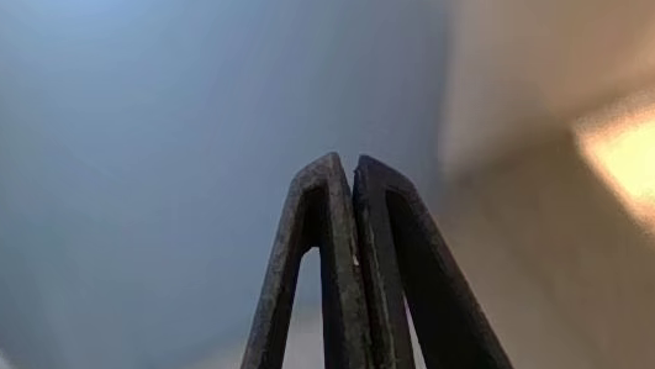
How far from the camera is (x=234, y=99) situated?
805mm

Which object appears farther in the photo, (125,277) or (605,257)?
(605,257)

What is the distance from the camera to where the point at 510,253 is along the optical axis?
51.20 inches

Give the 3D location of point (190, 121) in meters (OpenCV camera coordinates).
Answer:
(-0.139, -0.064, 0.799)

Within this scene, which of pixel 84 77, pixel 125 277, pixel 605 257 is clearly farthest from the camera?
pixel 605 257

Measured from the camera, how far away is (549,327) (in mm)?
1228

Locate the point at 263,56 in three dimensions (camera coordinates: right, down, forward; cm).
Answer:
(-6.4, -12.5, 77.9)

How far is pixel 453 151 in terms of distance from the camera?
4.041 feet

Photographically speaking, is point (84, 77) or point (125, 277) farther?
point (125, 277)

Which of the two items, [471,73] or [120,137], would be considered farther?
[471,73]

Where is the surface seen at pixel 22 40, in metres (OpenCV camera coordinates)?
(-0.250, -0.118, 0.640)

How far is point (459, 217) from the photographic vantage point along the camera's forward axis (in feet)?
4.378

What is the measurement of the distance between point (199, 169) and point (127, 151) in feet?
0.315

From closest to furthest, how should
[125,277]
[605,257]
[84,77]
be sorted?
1. [84,77]
2. [125,277]
3. [605,257]

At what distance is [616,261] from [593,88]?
27.8 cm

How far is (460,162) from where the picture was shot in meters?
1.281

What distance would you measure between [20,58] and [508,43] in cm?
67.0

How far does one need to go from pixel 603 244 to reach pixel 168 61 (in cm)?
85.4

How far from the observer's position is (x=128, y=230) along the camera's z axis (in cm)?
88.4

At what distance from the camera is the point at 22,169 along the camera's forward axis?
29.28 inches

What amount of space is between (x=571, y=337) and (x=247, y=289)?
0.506 meters

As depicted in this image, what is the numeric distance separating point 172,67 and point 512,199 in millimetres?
782

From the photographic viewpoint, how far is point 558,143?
141.8cm
